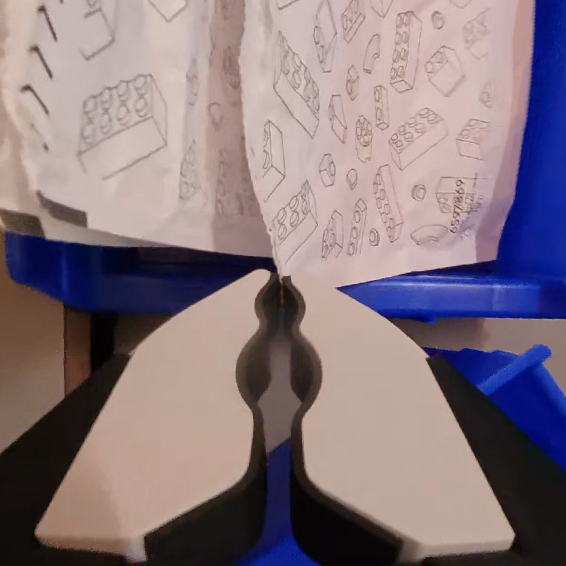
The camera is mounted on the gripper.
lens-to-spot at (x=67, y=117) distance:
9.7 cm
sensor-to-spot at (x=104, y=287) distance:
17.1 cm
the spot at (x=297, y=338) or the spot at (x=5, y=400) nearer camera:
the spot at (x=297, y=338)
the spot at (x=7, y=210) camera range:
9.4 cm
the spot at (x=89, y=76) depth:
10.1 cm
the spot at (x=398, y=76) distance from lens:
19.2 cm
